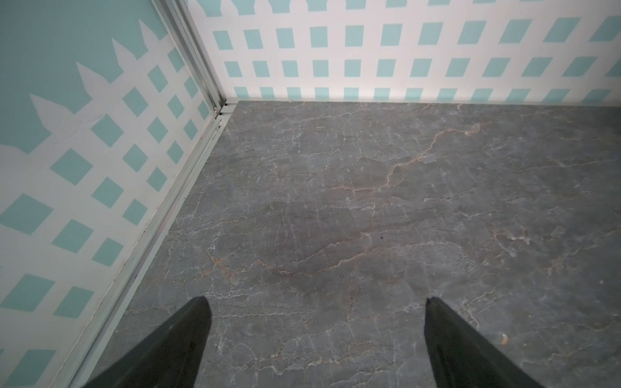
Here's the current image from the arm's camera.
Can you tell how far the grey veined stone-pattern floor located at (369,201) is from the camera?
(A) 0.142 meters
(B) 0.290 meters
(B)
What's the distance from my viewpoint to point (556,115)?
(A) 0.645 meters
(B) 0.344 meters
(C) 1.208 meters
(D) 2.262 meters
(B)
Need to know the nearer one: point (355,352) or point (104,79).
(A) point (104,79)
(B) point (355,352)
(B)
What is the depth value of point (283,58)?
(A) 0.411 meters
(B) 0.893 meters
(A)
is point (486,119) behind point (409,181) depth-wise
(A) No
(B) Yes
(B)
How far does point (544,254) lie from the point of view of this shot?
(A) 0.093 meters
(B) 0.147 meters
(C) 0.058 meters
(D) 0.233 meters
(D)
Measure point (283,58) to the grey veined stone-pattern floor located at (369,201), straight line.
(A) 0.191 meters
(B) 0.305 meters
(B)
